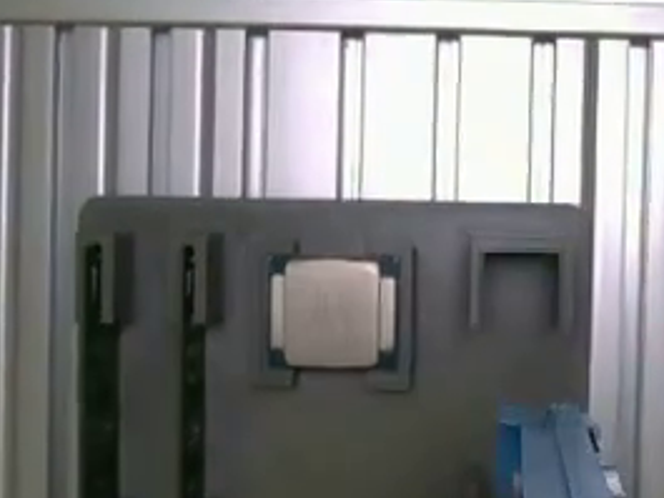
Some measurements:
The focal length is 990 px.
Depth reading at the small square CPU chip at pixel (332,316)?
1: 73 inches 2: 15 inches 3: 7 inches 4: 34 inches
2
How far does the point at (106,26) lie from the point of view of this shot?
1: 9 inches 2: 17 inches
2
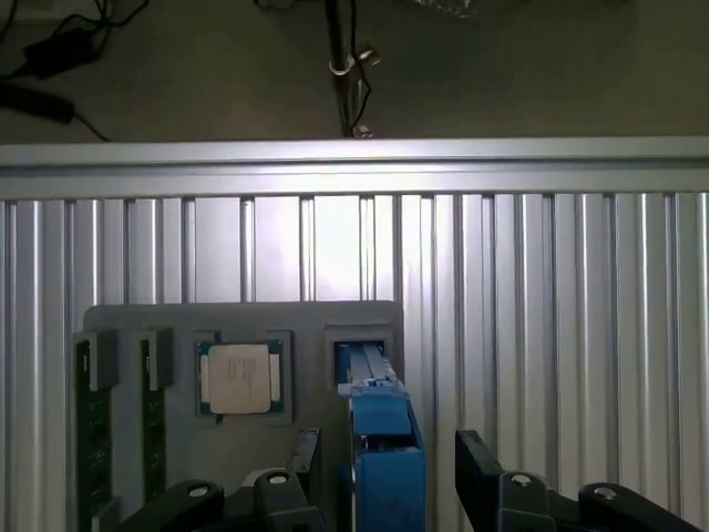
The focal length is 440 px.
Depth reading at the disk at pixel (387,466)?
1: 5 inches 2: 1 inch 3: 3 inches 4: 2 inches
1
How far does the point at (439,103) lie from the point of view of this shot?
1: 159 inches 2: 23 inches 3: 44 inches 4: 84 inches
3
